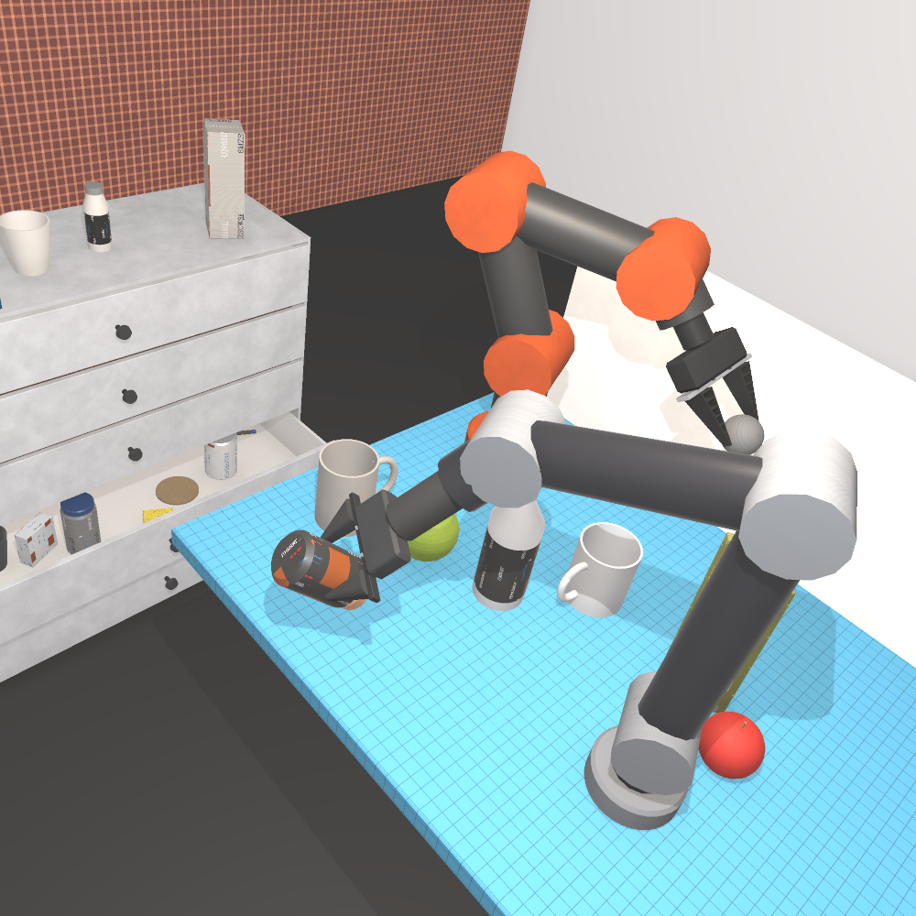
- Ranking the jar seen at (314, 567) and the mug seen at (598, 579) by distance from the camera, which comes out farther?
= mug
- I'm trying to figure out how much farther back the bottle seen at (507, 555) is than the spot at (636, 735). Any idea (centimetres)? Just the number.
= 20
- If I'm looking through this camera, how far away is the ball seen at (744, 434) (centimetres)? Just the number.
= 113
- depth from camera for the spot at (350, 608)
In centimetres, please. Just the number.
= 93
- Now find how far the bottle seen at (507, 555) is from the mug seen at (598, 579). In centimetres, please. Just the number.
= 12
